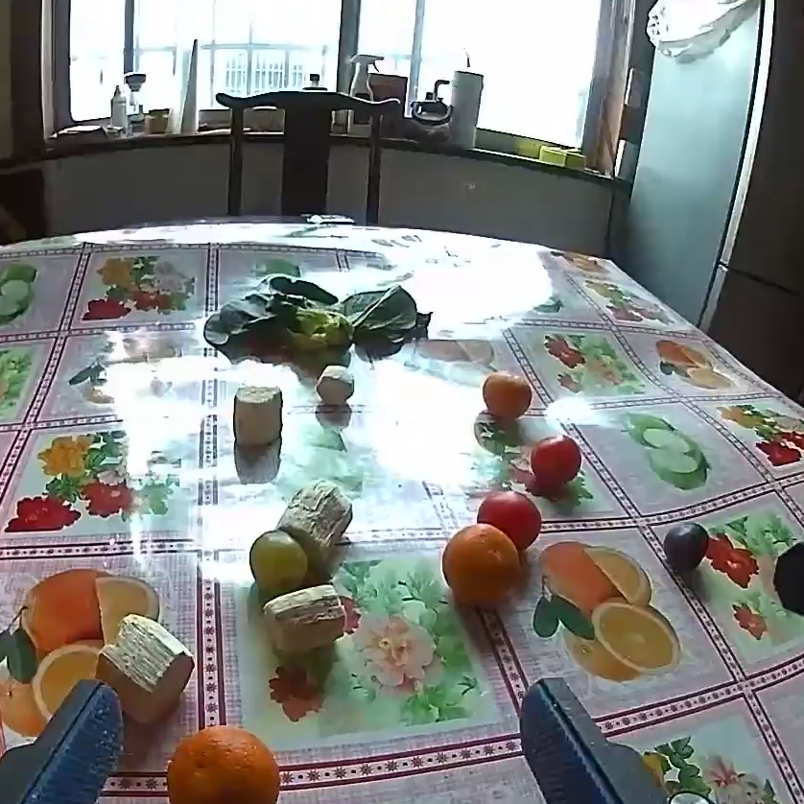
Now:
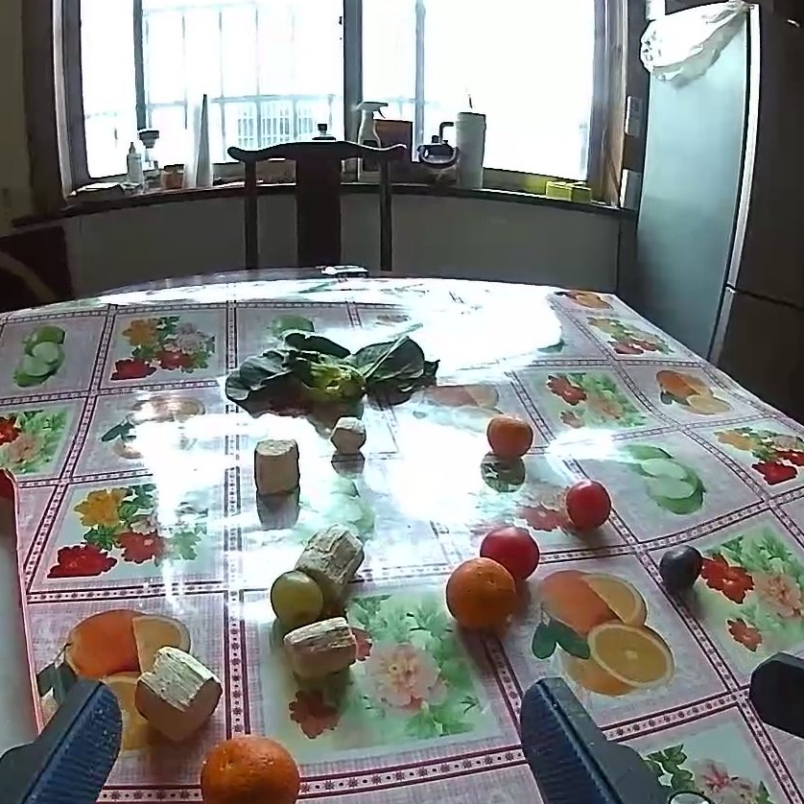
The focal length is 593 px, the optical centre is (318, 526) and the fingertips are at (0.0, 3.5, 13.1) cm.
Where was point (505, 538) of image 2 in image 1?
[504, 504]
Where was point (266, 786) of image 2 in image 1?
[246, 782]
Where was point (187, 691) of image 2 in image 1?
[155, 667]
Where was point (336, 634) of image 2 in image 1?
[323, 604]
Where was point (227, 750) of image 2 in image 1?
[201, 743]
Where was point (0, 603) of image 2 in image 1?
out of view
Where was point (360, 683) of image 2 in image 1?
[347, 659]
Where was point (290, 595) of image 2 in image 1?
[271, 558]
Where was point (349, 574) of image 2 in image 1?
[336, 536]
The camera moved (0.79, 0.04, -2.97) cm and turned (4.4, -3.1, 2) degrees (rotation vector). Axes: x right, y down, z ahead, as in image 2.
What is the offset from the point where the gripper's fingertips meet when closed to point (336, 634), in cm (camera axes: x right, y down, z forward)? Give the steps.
Same point in image 1: (323, 604)
Lens distortion: small
Without the rotation = (323, 604) rotated by (-4.4, 3.1, -2) degrees = (359, 650)
Disparity in x = 359 - 336 = 23 px
Pixels from centre = 359 - 318 = 41 px
Depth = (focal length * move right - pixels from centre * move ahead) / disparity = (593 * 0.79 - 41 * (-2.97)) / 23 = (468.47 - (-121.77)) / 23 = 590.24 / 23 = 25.7 cm
Right of the camera = (x - centre x) * depth / focal length = (336 - 318) * 25.7 / 593 = 0.8 cm
Down from the camera = (y - centre y) * depth / focal length = (634 - 526) * 25.7 / 593 = 4.7 cm
Offset = (right, down, depth) - fingertips = (0.8, 4.7, 25.7) - (0.0, 3.5, 13.1) = (0.8, 1.2, 12.6) cm
Between the fingers? no
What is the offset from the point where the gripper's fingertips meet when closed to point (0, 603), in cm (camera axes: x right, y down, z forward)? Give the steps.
Same point in image 1: out of view, so can't triangulate
Depth by eye ≈ 29.6 cm
Right of the camera ≈ -17.8 cm
Down from the camera ≈ 4.3 cm
Offset = (right, down, depth) - fingertips = (-17.8, 4.3, 29.6) - (0.0, 3.5, 13.1) = (-17.8, 0.8, 16.5) cm
Between the fingers? no
